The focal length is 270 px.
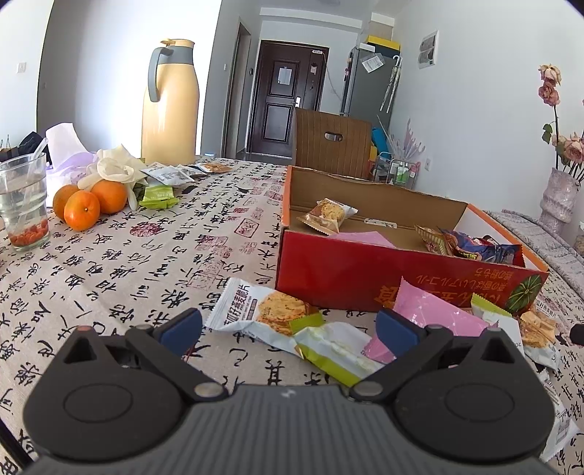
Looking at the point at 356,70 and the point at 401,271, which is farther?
the point at 356,70

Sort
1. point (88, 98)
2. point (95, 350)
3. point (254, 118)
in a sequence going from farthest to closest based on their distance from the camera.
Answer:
point (254, 118) > point (88, 98) > point (95, 350)

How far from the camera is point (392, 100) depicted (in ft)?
8.576

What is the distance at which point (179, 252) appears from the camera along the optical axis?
0.272 m

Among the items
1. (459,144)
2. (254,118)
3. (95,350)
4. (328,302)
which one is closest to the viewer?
(95,350)

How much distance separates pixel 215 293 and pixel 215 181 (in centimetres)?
33.3

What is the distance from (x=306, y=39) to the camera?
3.635 meters

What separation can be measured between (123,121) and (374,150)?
8.855 ft

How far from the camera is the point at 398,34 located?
7.947ft

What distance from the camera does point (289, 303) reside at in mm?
204

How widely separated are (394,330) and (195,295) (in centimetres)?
16.6

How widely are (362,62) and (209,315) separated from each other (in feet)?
10.384

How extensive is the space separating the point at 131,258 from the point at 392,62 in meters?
3.237

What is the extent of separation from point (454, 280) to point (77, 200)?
0.416 m

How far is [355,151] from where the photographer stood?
120.2 cm

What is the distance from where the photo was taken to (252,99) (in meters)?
4.202

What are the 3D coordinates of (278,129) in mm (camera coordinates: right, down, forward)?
(-185, -1959, 4437)

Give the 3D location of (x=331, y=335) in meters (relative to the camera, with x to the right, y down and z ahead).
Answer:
(0.027, 0.058, 0.164)

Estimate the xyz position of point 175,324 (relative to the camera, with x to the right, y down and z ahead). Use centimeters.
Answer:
(-4.8, 3.4, 10.3)

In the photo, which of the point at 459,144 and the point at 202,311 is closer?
the point at 202,311

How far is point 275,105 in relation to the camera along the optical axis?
4265mm

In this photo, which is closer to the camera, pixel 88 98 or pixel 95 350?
pixel 95 350

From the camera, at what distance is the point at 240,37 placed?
294.5cm
